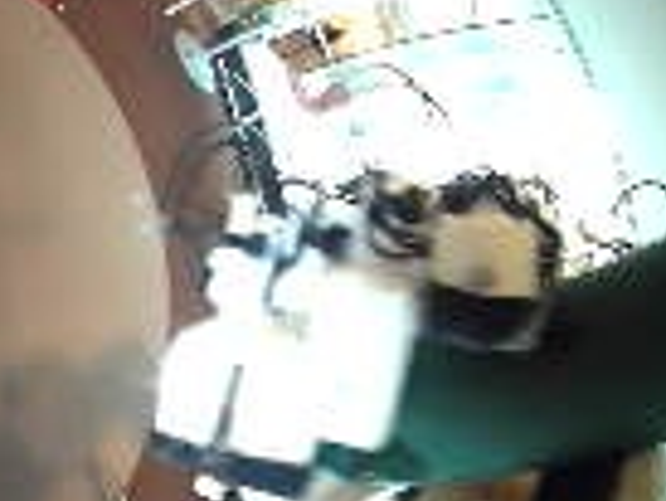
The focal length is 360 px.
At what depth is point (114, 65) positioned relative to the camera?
179.9 cm

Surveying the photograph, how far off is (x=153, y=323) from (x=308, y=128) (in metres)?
3.04

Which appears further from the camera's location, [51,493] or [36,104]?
[36,104]

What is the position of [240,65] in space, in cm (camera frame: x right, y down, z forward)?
(-77.2, -173.4, 321.9)

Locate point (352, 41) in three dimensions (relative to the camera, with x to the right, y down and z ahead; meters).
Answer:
(0.283, -2.416, 4.081)

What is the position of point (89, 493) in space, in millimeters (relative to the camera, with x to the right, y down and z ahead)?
(-284, 275, 300)

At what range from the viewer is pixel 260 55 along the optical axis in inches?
138.66

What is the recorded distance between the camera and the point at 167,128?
85.55 inches

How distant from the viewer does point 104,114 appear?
21.62 inches

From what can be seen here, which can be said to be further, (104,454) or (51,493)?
(104,454)

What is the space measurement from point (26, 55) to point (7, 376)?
1.518 ft

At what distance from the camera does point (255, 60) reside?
11.489ft

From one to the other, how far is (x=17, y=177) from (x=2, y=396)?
268 mm

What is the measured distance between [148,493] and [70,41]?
158.2cm

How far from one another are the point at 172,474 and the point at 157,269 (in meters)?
1.32

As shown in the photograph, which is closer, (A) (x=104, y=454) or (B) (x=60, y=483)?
(B) (x=60, y=483)

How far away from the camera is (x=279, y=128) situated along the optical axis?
330.8 centimetres

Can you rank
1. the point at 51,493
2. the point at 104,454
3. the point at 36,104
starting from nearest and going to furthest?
the point at 51,493, the point at 104,454, the point at 36,104

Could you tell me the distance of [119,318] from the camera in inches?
18.00

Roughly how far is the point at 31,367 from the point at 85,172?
11.92 inches

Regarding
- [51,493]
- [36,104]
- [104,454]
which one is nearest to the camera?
[51,493]

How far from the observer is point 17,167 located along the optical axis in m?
0.36

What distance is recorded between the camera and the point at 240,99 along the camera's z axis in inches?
124.82
